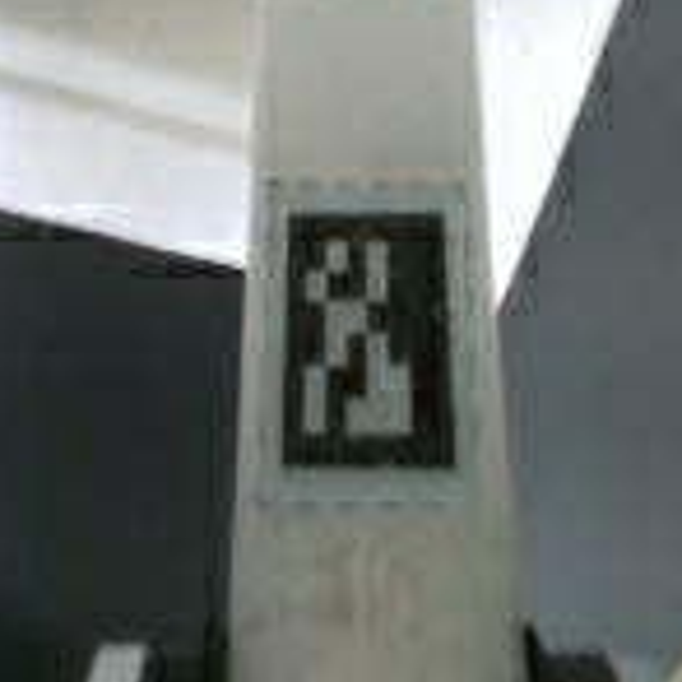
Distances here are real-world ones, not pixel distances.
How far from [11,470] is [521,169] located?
19.4 centimetres

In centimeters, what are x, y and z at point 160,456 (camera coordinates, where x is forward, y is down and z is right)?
(25.4, 2.3, -6.3)

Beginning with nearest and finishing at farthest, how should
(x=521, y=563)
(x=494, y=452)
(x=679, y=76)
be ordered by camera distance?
(x=494, y=452)
(x=679, y=76)
(x=521, y=563)

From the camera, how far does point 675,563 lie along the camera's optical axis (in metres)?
0.29

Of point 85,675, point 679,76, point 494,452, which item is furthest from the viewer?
point 85,675

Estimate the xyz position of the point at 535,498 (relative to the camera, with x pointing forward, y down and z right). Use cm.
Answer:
(26.6, 3.2, 7.0)

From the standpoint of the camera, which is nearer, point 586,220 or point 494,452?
point 494,452

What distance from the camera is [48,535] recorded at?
0.924 feet

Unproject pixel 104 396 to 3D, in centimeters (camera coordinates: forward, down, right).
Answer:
(23.7, 1.0, -7.7)

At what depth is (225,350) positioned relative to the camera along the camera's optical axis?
0.23 m

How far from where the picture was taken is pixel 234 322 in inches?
8.63

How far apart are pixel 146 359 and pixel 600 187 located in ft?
0.45

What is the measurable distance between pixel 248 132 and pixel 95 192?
1.33 inches

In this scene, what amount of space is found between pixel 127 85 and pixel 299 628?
87 mm

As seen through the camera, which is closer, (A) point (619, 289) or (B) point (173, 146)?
(B) point (173, 146)

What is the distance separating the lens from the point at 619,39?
0.558ft

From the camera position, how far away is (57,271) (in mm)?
209

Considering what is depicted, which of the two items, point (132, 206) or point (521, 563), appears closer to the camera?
point (132, 206)

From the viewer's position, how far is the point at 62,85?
0.14 meters

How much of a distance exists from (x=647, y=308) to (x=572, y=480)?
0.181 ft

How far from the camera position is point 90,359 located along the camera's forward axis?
0.748 ft

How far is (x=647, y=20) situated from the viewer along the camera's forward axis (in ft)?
0.55
